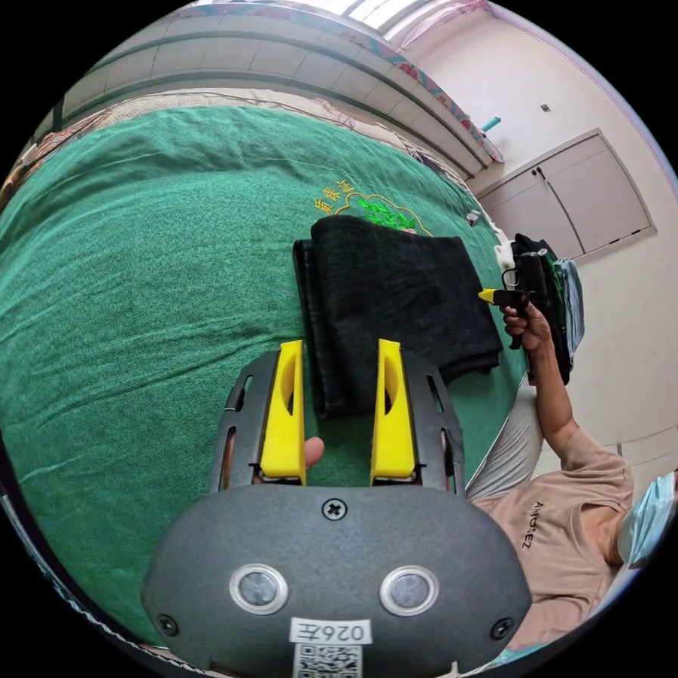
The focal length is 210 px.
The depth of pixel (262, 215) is 0.20 m.
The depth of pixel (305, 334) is 0.19 m.
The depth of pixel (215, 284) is 0.16 m.
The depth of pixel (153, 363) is 0.12 m.
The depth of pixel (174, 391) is 0.13 m.
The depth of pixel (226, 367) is 0.15 m.
